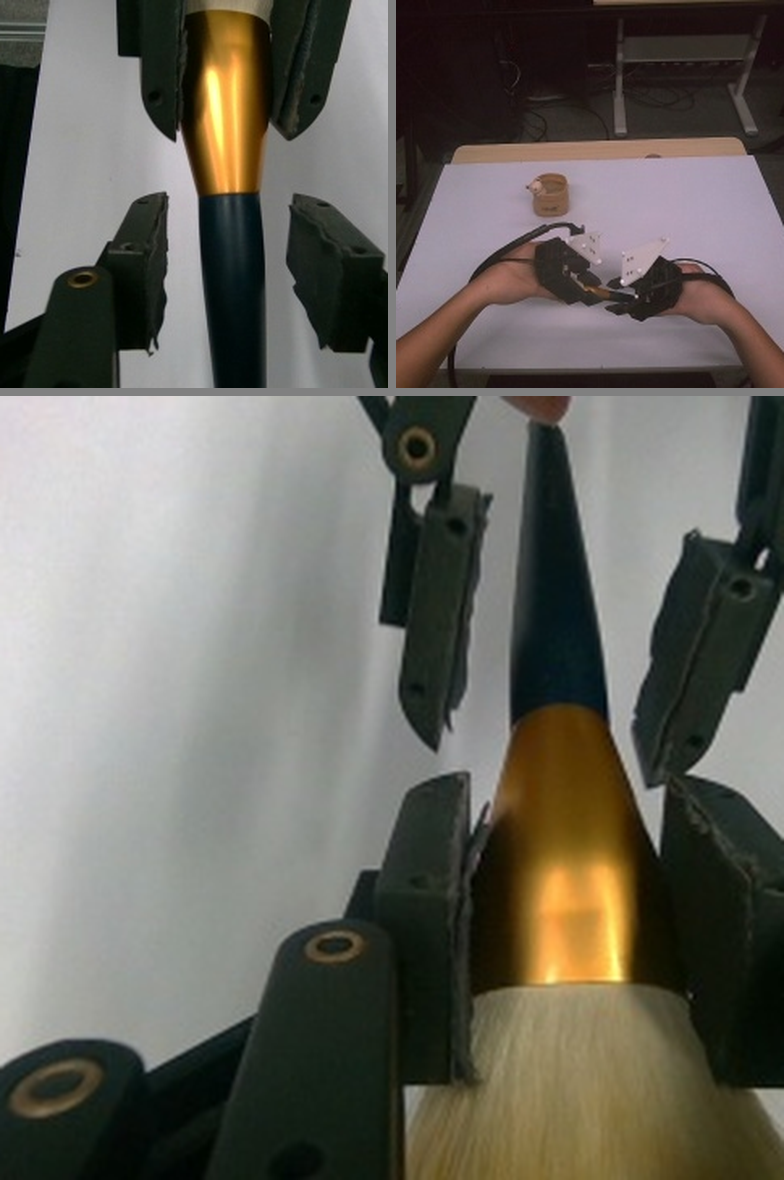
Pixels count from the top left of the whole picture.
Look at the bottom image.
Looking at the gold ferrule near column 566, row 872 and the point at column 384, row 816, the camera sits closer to the gold ferrule near column 566, row 872.
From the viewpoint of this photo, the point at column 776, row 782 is 8 in away.
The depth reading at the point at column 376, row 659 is 8 in.
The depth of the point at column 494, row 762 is 8 in.
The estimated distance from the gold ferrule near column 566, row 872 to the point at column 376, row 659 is 6 in.
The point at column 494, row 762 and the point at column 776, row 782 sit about 3 in from each other.
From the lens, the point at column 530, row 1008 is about 3 in away.
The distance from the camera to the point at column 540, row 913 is 3 in.
